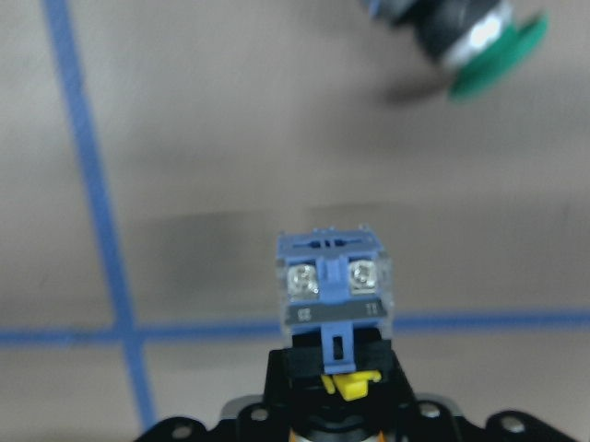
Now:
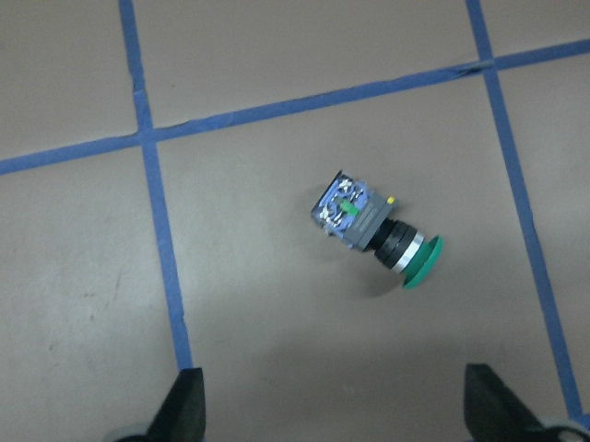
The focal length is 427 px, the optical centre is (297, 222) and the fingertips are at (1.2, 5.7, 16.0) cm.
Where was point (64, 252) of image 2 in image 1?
out of view
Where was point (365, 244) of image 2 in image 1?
[402, 8]
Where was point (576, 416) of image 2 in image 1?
out of view
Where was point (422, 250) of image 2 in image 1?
[503, 35]
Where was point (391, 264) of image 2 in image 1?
[438, 51]
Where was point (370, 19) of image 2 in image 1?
out of view
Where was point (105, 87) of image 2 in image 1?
out of view
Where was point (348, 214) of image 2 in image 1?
out of view
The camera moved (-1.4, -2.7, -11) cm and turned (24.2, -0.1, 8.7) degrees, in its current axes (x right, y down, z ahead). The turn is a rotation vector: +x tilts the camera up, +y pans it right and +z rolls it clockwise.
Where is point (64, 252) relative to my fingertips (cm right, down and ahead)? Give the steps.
Match in image 1: out of view, so can't triangulate
Depth by eye: about 28.2 cm
Right of the camera = (x - centre x) * depth / focal length = (64 - 297) * 28.2 / 427 = -15.4 cm
Down from the camera = (y - centre y) * depth / focal length = (252 - 222) * 28.2 / 427 = 2.0 cm
Offset = (right, down, depth) - fingertips = (-15.4, 2.0, 28.2) - (1.2, 5.7, 16.0) = (-16.6, -3.7, 12.2) cm
Is that point where the fingertips would close? no
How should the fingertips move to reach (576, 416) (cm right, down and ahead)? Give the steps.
Match in image 1: out of view, so can't triangulate
Depth by eye: about 27.3 cm
Right of the camera = (x - centre x) * depth / focal length = (576 - 297) * 27.3 / 427 = 17.8 cm
Down from the camera = (y - centre y) * depth / focal length = (416 - 222) * 27.3 / 427 = 12.4 cm
Offset = (right, down, depth) - fingertips = (17.8, 12.4, 27.3) - (1.2, 5.7, 16.0) = (16.6, 6.7, 11.3) cm
Is that point where the fingertips would close? no
